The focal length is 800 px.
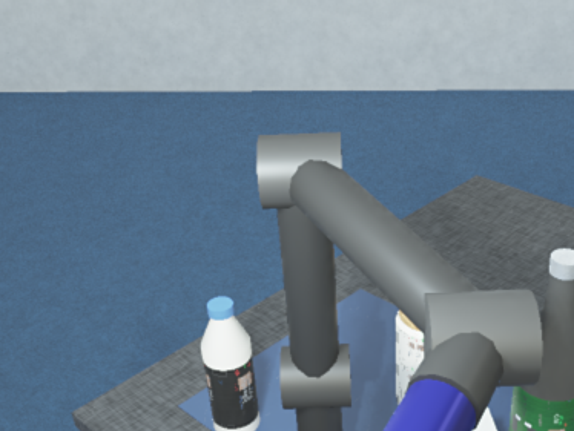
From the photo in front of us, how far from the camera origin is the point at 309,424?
0.85 m

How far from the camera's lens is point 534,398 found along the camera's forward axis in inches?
31.42

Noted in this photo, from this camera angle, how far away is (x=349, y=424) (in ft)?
3.27

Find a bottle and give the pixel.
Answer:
(556, 393)

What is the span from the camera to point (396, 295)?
0.58 meters

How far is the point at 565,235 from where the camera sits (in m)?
1.36

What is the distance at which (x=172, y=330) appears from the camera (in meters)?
2.60

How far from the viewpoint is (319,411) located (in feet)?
2.76
